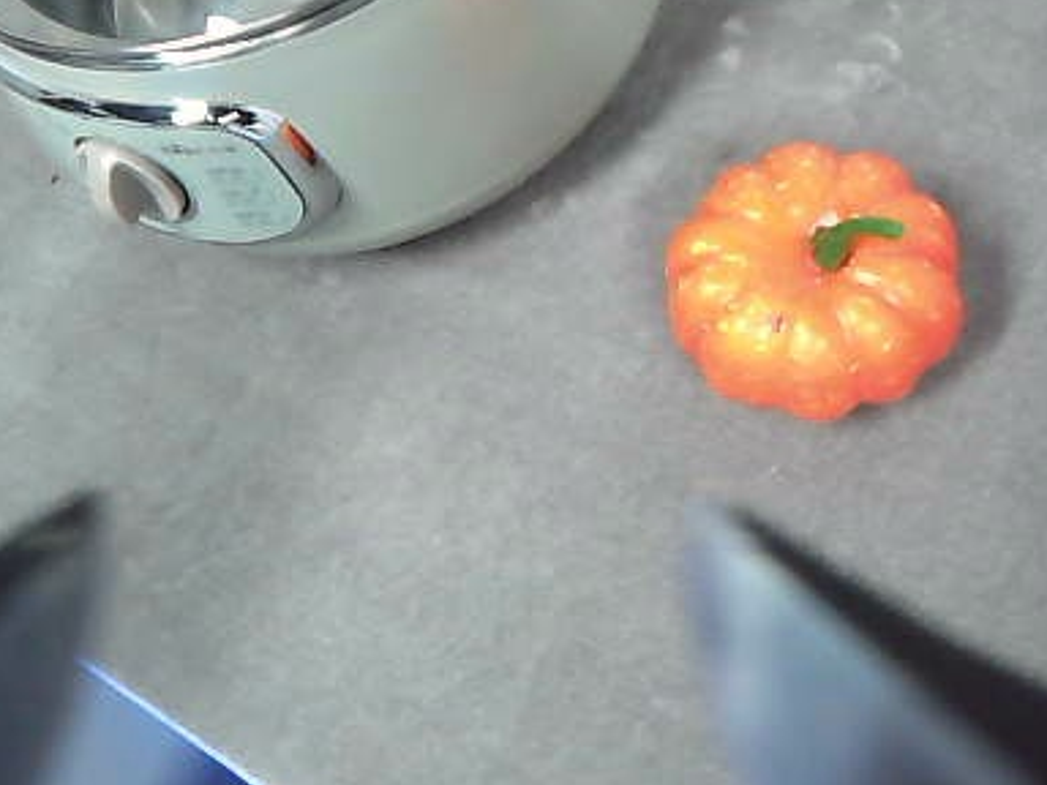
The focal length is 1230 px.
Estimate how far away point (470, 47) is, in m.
0.359
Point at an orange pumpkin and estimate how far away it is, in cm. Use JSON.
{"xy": [811, 268], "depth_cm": 35.3}
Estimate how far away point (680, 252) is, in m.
0.374
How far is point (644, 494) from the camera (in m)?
0.383
